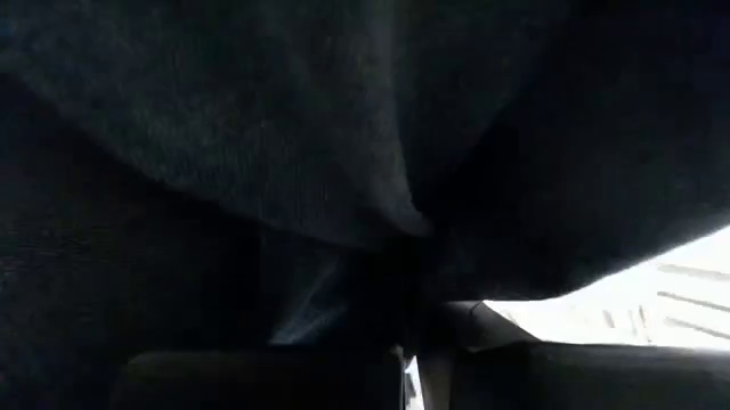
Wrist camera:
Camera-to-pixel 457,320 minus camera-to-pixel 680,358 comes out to three centimetres.
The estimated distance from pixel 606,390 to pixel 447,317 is three centimetres.
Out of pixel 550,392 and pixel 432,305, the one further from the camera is pixel 432,305.
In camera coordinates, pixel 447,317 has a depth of seven centimetres.
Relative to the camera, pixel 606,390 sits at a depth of three centimetres.
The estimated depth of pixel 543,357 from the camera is four centimetres.
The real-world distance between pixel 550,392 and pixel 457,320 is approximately three centimetres.
